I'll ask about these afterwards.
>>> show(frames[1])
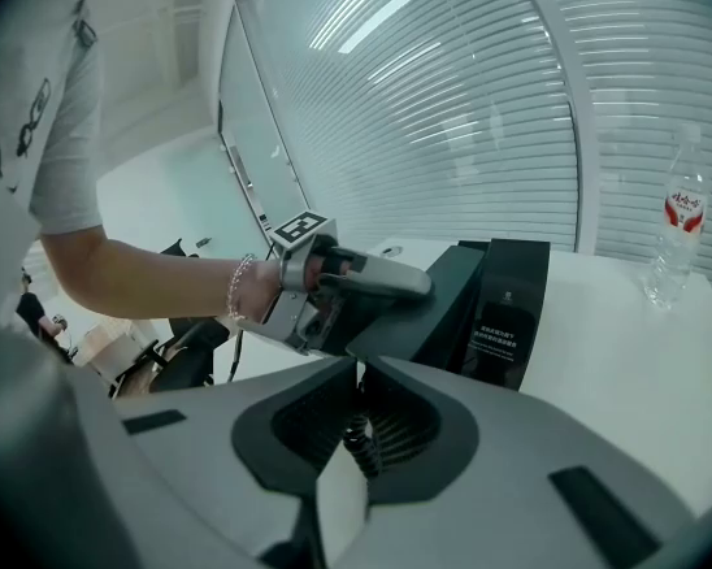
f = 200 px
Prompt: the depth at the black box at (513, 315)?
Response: Maybe 15.2 cm.

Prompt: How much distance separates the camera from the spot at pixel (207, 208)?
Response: Around 230.8 cm.

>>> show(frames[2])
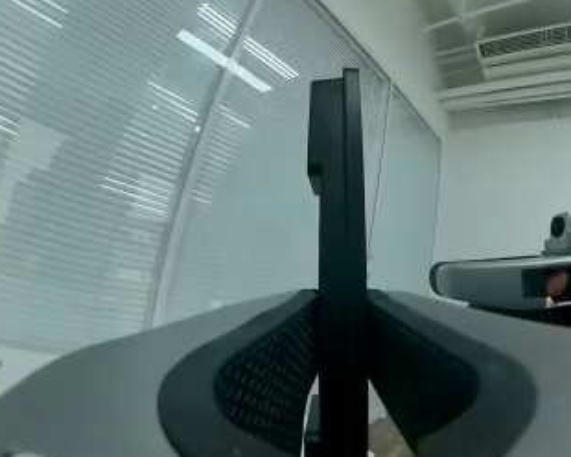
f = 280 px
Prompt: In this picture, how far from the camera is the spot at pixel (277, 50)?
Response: It's about 99.9 cm away.

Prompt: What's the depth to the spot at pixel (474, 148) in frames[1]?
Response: Approximately 31.2 cm.

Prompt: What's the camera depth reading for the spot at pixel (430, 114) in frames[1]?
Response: I'd say 32.8 cm.

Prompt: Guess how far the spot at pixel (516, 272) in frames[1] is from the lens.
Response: Close to 16.7 cm.

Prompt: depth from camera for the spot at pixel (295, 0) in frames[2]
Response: Roughly 101.1 cm from the viewpoint.

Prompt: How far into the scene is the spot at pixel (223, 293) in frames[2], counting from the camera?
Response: The spot at pixel (223, 293) in frames[2] sits about 100.9 cm away.

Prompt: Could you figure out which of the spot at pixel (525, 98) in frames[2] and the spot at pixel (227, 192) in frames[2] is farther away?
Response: That's the spot at pixel (525, 98) in frames[2].

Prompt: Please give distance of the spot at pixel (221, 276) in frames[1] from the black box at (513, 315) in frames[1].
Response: Around 30.9 cm, point to point.

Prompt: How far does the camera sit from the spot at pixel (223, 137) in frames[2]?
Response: 92.3 cm from the camera.

